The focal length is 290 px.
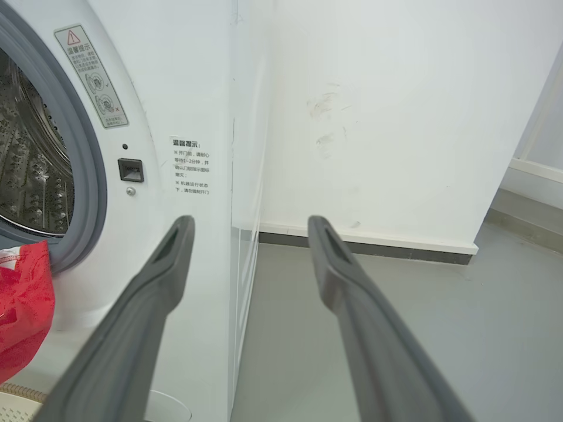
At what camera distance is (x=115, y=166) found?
0.26 metres

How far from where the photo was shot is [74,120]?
0.774ft

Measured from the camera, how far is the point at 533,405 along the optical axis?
1.976 feet

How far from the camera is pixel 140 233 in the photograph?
293 mm

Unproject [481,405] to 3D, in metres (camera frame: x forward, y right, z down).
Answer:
(0.591, 0.388, 0.380)

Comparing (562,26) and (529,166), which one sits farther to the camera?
(529,166)

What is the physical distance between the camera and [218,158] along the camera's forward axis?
0.758ft

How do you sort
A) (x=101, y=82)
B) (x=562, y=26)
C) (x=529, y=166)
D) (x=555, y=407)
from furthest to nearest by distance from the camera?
(x=529, y=166)
(x=562, y=26)
(x=555, y=407)
(x=101, y=82)

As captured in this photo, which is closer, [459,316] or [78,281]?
[78,281]

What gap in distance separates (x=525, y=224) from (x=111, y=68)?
148.0 centimetres

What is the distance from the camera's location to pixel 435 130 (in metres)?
0.82

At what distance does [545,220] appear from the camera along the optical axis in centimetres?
122.7

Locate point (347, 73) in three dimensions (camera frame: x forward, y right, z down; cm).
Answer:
(76.0, 16.8, -35.4)

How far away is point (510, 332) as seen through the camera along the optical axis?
771 millimetres

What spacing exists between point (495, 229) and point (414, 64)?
831 millimetres

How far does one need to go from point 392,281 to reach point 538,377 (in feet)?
1.20

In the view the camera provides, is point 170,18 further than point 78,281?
No

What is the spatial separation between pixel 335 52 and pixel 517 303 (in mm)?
852

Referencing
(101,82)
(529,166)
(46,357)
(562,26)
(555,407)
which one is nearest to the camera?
(101,82)

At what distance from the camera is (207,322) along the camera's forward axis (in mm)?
327

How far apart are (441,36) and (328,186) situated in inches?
18.04

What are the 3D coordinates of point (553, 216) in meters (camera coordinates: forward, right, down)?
(1.259, 1.101, 0.022)
